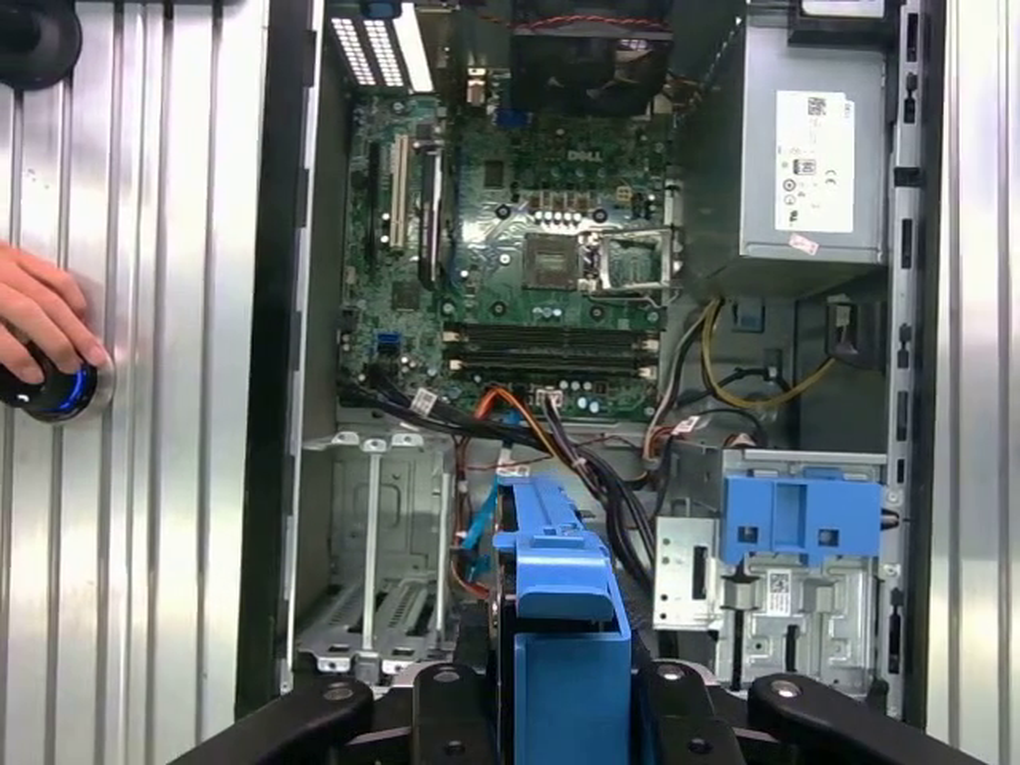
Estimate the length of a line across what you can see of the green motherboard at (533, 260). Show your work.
Real size ≈ 24.4 cm
Endpoints: (346, 245), (670, 271)
Size in the image = √((670 - 346)² + (271 - 245)²) = 325 px
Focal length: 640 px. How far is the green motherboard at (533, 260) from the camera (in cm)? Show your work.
Depth = focal length · real size / size in the image = 640 · 24.4 / 325 = 48.0 cm
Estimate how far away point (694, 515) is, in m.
0.37
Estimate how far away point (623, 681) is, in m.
0.12
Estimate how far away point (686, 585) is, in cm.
33.5
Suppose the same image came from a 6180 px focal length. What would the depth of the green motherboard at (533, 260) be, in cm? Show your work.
Depth = focal length · real size / size in the image = 6180 · 24.4 / 325 = 464.0 cm
